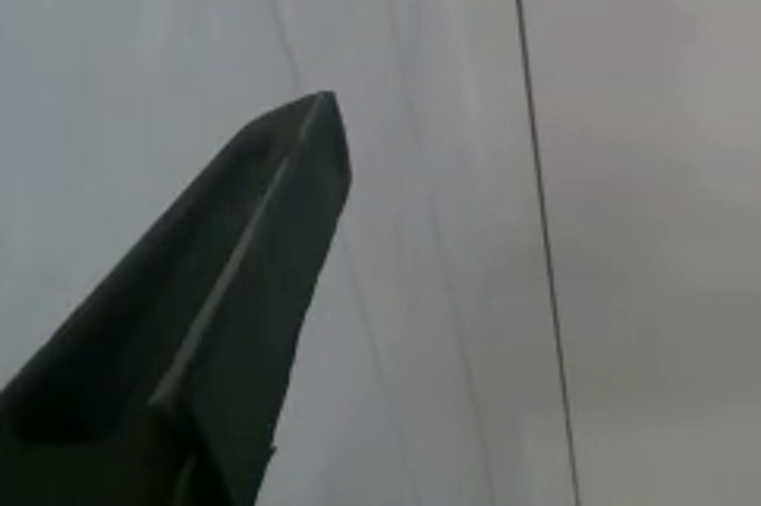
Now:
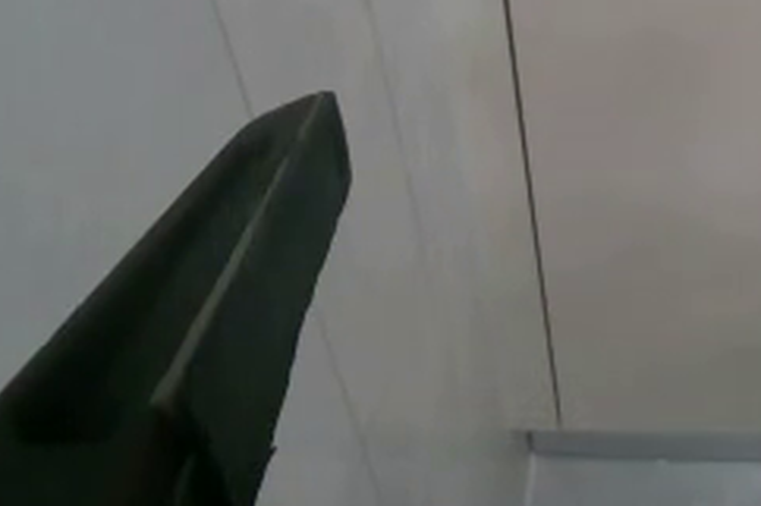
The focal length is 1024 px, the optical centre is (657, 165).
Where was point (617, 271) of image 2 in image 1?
[632, 455]
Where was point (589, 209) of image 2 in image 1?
[610, 417]
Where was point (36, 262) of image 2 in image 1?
out of view
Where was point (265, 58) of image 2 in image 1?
[416, 447]
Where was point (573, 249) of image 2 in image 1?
[598, 441]
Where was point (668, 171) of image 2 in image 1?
[670, 395]
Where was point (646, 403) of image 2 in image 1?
out of view
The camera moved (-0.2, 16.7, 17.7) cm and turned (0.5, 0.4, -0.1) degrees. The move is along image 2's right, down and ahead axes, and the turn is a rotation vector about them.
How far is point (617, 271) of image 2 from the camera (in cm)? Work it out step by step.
In image 1: (632, 455)
Lens distortion: small
With the camera's turn undone = (632, 455) rotated by (-0.5, -0.4, 0.1) degrees = (624, 465)
Disparity in y = 465 - 271 = 194 px
Pixels from centre = 465 - 165 = 300 px
Depth = (focal length * move down - pixels from centre * move ahead) / disparity = (1024 * 16.7 - 300 * 17.7) / 194 = (17100.8 - 5310) / 194 = 11790.8 / 194 = 60.8 cm
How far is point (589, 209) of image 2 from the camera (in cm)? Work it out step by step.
In image 1: (610, 417)
Lens distortion: small
With the camera's turn undone = (610, 417) rotated by (-0.5, -0.4, 0.1) degrees = (602, 426)
Disparity in y = 426 - 209 = 217 px
Pixels from centre = 426 - 165 = 261 px
Depth = (focal length * move down - pixels from centre * move ahead) / disparity = (1024 * 16.7 - 261 * 17.7) / 217 = (17100.8 - 4619.7) / 217 = 12481.1 / 217 = 57.5 cm
